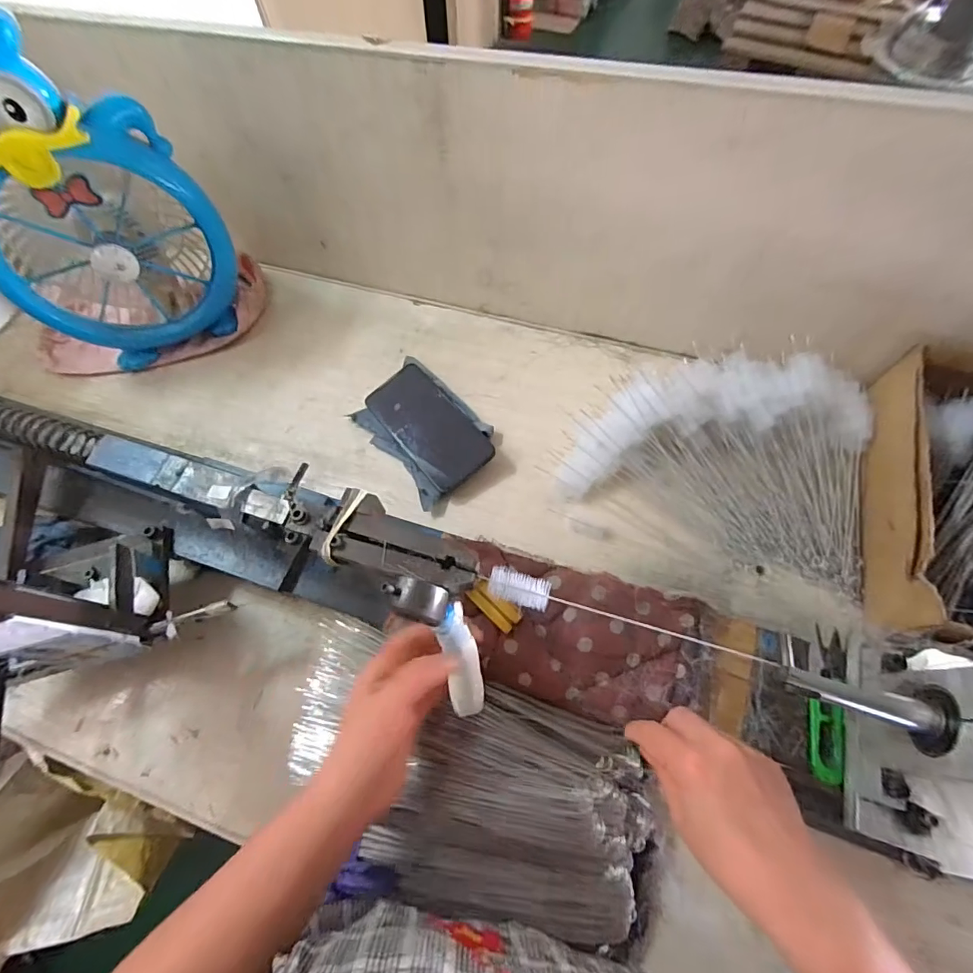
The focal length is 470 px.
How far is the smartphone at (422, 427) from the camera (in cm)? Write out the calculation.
Edges: (389, 377), (473, 475)
Real size across the line of sight ≈ 14.5 cm
Apparent size = √((473 - 389)² + (475 - 377)²) = 129 px
Distance = focal length × real size / apparent size = 470 × 14.5 / 129 = 52.8 cm
